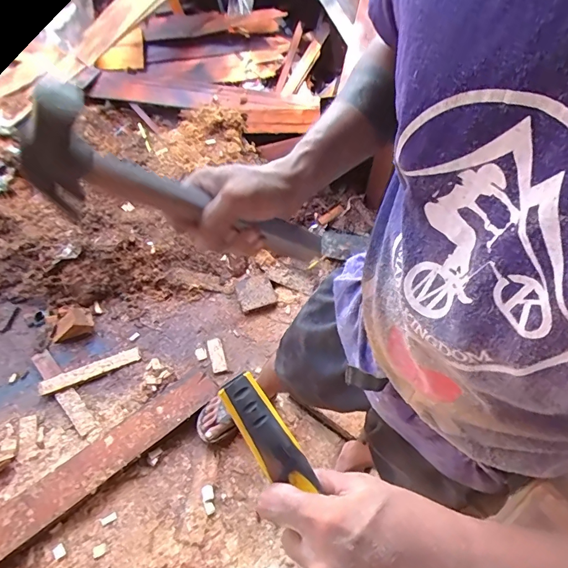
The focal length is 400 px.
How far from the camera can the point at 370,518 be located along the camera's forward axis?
0.242m

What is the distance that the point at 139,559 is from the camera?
3.273ft

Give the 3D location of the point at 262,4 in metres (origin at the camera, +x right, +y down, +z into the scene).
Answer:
(-0.091, -1.193, 1.703)

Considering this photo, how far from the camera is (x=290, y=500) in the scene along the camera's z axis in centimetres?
25.3

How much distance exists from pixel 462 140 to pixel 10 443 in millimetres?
1398

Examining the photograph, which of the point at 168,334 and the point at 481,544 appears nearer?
the point at 481,544

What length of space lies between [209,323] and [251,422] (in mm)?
1148

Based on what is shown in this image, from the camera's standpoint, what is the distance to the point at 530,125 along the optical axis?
0.191 meters

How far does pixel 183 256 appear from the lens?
4.811ft

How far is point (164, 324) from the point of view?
139.7 centimetres

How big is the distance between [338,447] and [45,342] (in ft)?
3.342

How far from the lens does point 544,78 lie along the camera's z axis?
0.174 meters

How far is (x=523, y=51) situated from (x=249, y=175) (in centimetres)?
22.1

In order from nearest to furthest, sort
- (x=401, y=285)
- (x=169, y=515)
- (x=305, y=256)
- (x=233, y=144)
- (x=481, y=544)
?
1. (x=481, y=544)
2. (x=401, y=285)
3. (x=305, y=256)
4. (x=169, y=515)
5. (x=233, y=144)

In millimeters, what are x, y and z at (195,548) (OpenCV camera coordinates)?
(-223, 669, 1010)

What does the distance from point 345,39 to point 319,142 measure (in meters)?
1.378

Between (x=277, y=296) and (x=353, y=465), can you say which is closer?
(x=353, y=465)

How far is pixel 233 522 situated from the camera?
1049mm

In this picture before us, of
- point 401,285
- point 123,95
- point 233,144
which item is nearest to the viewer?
point 401,285

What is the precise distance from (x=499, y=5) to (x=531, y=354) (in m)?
0.181

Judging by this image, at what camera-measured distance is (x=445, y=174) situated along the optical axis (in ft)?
0.822

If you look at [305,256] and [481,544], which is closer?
[481,544]

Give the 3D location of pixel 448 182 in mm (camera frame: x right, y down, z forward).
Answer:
(103, -64, 252)
